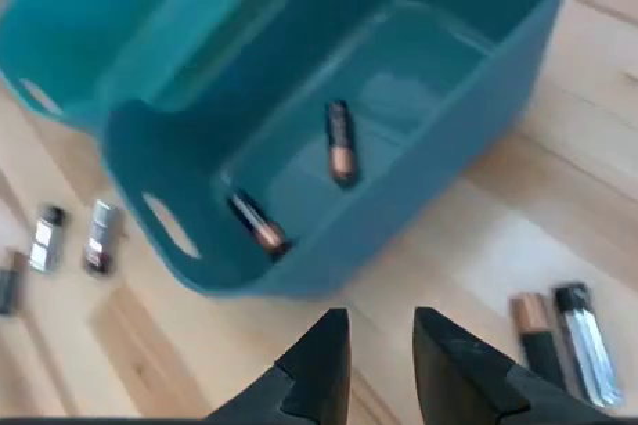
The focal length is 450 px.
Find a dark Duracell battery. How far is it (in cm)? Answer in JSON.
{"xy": [339, 126], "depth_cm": 25.1}
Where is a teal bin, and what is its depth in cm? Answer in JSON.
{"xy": [429, 61], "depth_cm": 25.6}
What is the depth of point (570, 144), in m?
0.217
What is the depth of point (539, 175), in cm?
21.9
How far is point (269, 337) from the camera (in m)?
0.246
